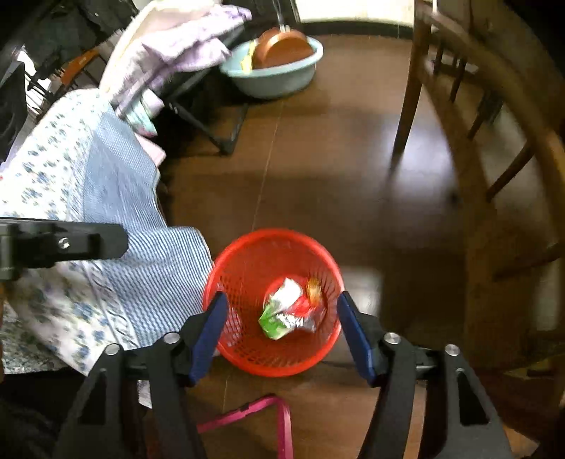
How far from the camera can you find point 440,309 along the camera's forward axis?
368 mm

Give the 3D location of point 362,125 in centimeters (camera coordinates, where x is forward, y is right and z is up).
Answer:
(55.8, 23.8, 34.9)

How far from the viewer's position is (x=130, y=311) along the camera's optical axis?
0.18m

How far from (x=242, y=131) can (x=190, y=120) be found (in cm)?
21.4

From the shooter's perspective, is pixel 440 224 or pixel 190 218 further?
pixel 190 218

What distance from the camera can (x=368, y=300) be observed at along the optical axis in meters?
0.42

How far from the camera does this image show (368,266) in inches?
17.27

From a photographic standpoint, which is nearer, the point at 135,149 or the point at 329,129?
the point at 135,149

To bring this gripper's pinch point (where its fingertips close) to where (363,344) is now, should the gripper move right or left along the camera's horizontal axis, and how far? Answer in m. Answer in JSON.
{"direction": "right", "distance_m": 0.029}

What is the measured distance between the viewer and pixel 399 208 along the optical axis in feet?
1.50

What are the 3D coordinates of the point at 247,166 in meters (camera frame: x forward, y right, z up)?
(0.601, -0.105, 0.215)

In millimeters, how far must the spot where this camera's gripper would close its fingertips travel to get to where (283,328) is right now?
233

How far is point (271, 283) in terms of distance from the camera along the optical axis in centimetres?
41.7

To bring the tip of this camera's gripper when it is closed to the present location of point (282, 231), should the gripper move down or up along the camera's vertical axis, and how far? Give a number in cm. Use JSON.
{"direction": "up", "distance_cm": 5.1}

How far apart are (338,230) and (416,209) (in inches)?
7.94

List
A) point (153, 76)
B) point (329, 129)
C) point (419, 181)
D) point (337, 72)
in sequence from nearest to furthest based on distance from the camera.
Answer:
point (153, 76), point (419, 181), point (329, 129), point (337, 72)

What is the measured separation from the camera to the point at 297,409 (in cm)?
36.8

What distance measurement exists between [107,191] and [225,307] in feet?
1.10

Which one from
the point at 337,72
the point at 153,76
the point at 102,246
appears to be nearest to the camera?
the point at 102,246

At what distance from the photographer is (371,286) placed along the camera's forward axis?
1.392 ft

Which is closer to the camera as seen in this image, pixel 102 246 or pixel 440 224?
pixel 102 246

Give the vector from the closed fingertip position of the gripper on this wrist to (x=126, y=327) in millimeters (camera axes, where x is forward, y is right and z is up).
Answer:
(37, -160, -51)

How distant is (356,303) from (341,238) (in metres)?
0.15

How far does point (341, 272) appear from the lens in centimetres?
44.9

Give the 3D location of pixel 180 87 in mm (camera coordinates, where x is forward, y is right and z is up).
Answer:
(384, -249, 371)

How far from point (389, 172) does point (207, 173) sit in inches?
20.97

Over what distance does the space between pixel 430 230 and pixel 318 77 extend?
0.71m
